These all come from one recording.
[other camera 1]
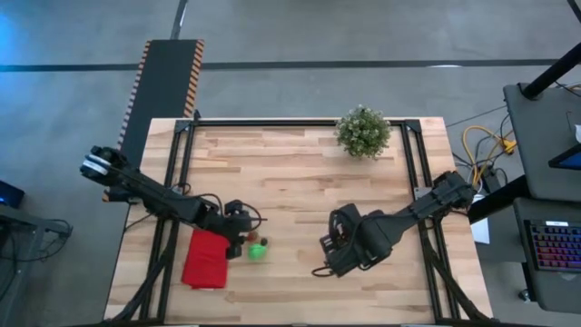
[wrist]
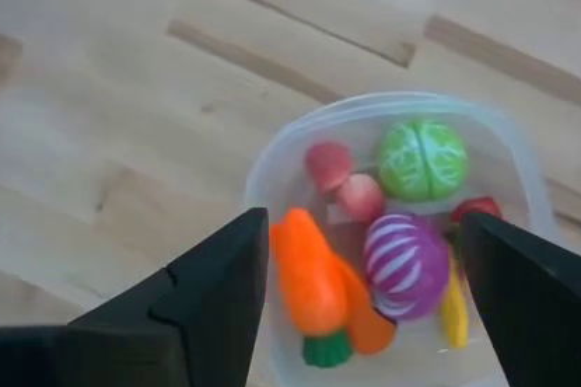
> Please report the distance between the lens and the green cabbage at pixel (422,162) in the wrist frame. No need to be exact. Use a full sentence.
The image puts the green cabbage at pixel (422,162) in the wrist frame at a depth of 0.25 m.
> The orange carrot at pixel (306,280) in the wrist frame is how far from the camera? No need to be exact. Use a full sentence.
The estimated depth of the orange carrot at pixel (306,280) in the wrist frame from the camera is 0.24 m.
